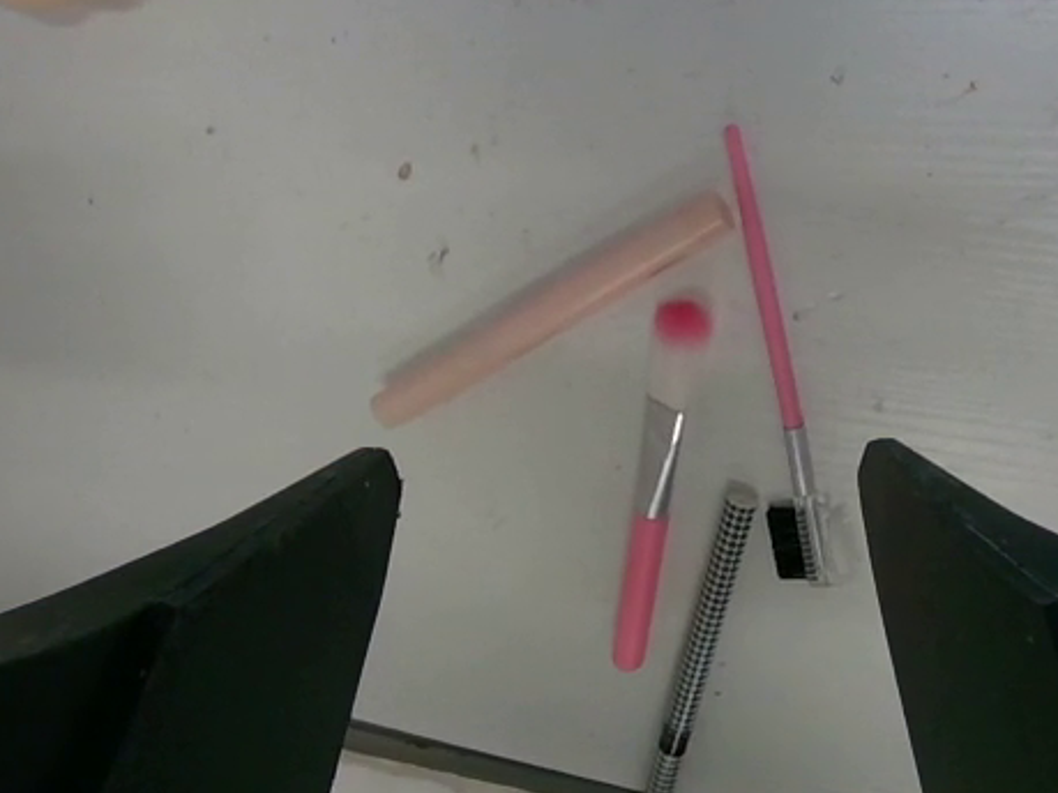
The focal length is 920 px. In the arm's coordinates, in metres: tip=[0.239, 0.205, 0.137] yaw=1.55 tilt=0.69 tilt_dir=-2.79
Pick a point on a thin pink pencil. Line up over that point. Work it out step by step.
Thin pink pencil: pixel (759, 257)
Spot straight below the gripper: (759, 321)
Gap right in the picture ≈ 0.001 m
Gap up in the picture ≈ 0.018 m
Picture right, in the arm's axes = (cos(yaw), sin(yaw)) = (cos(1.55), sin(1.55)) = (0.021, 1.000)
Picture up, in the arm's axes = (-sin(yaw), cos(yaw)) = (-1.000, 0.021)
Move = gap right × picture right + gap up × picture up = 0.001 × (0.021, 1.000) + 0.018 × (-1.000, 0.021) = (-0.018, 0.001) m
New position = tip + move = (0.239, 0.205) + (-0.018, 0.001) = (0.221, 0.206) m
Length of the move = √((-0.018)² + 0.001²) = 0.018 m
Lined up before the move (within 0.02 m)? 0.018 < 0.02, so yes
